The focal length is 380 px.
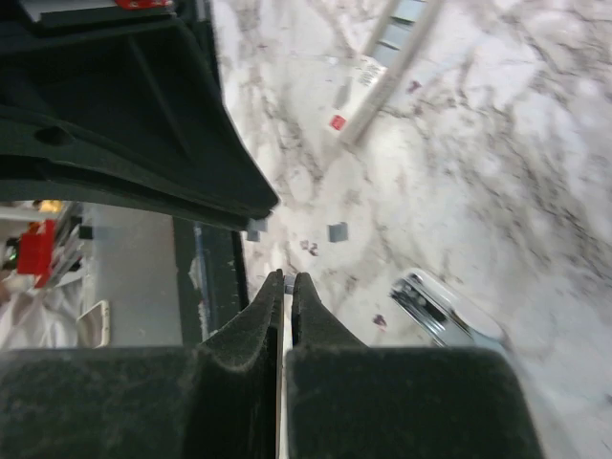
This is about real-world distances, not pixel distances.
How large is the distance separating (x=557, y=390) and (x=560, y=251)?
0.209 feet

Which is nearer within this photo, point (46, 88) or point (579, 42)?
point (46, 88)

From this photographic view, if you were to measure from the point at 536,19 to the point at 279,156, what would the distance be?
21.0 cm

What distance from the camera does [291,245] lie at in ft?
1.033

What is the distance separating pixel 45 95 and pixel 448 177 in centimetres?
19.3

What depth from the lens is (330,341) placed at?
0.080m

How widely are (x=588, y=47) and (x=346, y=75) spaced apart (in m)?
0.156

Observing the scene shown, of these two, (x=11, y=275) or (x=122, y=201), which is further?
(x=11, y=275)

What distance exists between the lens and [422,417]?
0.099ft

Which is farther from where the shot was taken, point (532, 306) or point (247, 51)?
point (247, 51)

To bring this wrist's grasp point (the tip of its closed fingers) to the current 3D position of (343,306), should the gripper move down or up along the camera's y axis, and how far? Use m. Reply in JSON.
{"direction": "down", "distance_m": 0.033}

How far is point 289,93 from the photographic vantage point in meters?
0.335

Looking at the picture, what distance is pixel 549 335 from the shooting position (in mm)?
174

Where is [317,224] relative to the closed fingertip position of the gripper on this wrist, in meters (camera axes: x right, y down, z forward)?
(0.013, -0.026, 0.145)

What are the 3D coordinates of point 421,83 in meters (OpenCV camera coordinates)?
(0.071, -0.094, 0.237)

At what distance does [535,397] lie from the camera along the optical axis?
17.6 centimetres

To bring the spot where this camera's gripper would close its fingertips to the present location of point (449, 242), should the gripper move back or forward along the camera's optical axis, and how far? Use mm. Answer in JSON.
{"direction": "forward", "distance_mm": 65}

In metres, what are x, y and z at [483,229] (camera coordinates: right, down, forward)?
(0.094, -0.002, 0.201)

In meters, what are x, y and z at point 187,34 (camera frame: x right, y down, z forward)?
(-0.046, -0.074, 0.140)

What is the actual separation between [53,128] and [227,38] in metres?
0.378

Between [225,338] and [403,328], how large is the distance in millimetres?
170

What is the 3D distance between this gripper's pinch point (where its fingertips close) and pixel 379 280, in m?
0.112

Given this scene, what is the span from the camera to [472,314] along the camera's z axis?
189 millimetres

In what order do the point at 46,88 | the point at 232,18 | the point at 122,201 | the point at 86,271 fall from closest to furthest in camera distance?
the point at 46,88 < the point at 122,201 < the point at 232,18 < the point at 86,271

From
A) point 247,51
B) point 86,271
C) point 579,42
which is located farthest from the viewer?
point 86,271

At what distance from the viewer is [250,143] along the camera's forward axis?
375mm

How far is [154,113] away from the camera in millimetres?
134
